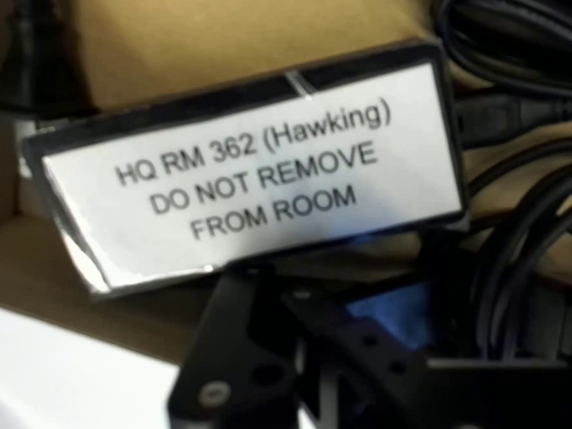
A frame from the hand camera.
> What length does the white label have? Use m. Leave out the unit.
0.102
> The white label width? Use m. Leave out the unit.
0.038
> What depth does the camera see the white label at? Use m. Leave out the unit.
0.125
